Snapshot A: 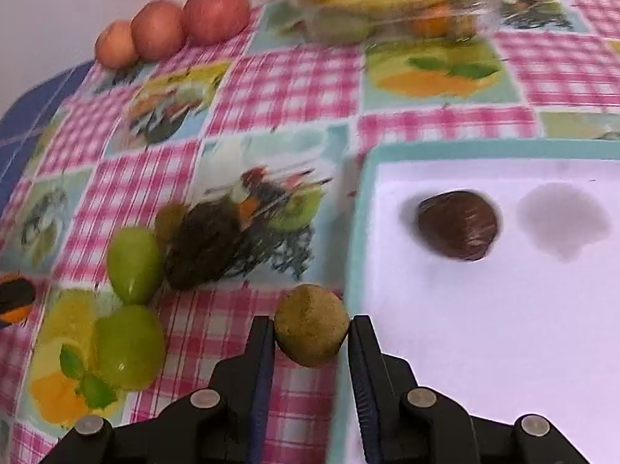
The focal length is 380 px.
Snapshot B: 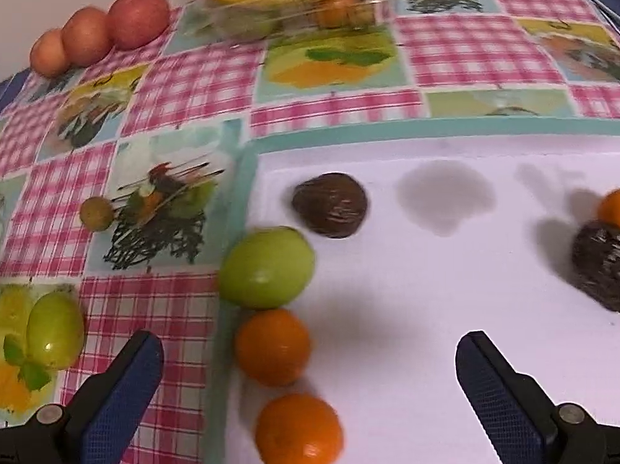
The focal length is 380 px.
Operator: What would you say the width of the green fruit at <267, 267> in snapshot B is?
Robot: It's about 43 millimeters across.
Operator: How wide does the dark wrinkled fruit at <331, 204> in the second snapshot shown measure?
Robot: That'd be about 36 millimeters.
